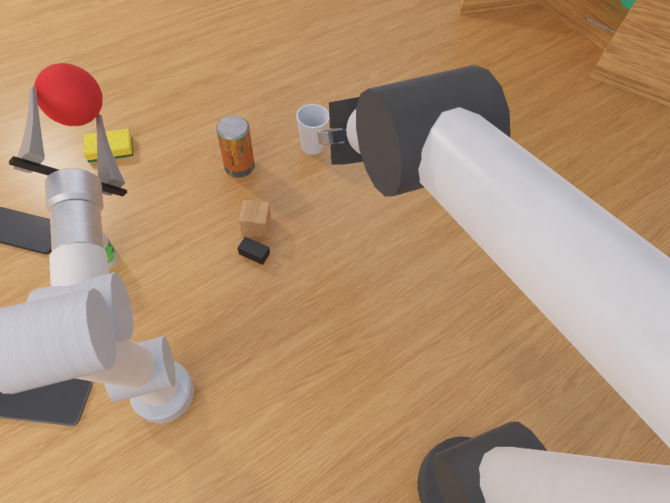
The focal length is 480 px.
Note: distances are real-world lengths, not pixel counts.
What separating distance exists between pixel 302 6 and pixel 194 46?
1.121 feet

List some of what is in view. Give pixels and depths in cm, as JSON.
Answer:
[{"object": "block", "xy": [255, 219], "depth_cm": 91.5}, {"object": "phone", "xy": [48, 403], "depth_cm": 76.2}, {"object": "sponge", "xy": [116, 142], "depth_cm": 102.6}]

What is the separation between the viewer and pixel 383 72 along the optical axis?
4.048ft

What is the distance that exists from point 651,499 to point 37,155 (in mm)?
635

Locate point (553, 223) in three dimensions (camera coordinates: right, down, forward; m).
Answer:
(0.153, -0.020, 0.333)

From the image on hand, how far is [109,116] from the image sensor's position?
1.10 metres

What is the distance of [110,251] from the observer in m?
0.88

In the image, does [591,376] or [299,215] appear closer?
[591,376]

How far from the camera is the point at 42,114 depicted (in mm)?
1092

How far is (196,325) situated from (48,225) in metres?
0.37

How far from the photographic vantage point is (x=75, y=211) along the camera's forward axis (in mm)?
518

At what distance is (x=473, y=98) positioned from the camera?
0.45 m

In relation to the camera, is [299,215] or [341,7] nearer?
[299,215]

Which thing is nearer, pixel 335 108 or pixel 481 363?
pixel 335 108

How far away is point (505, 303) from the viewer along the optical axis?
0.91 meters

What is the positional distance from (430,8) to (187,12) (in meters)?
0.70

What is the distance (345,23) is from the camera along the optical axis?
1333 mm

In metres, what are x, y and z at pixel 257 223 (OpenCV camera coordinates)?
(-0.149, -0.054, 0.912)
